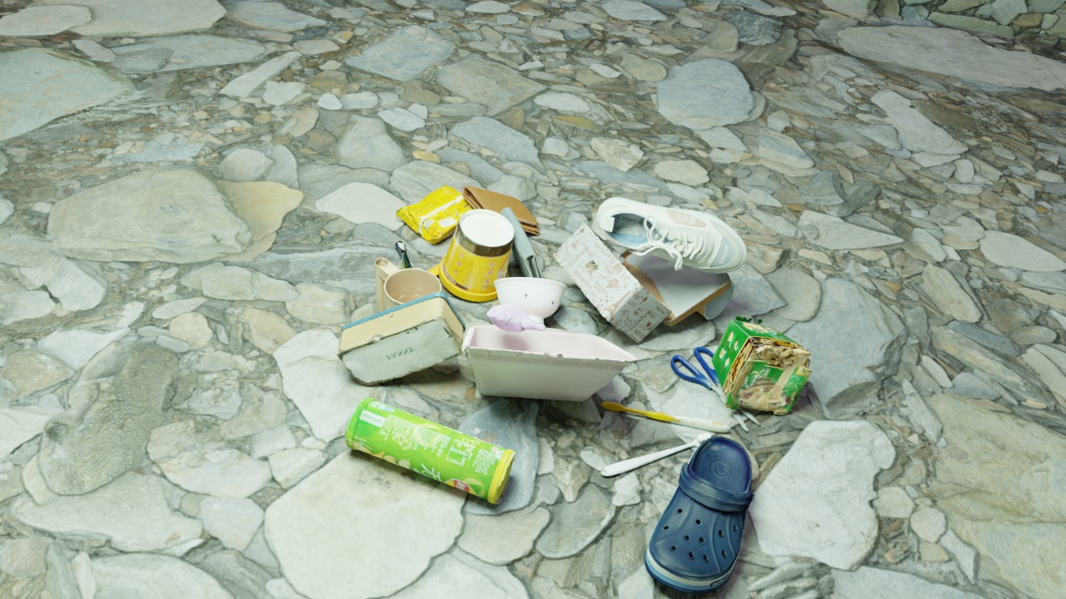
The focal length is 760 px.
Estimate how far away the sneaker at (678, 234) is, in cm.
117.3
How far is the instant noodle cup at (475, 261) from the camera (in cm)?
126.4
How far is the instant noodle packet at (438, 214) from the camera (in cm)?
140.3
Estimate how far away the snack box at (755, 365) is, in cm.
116.4
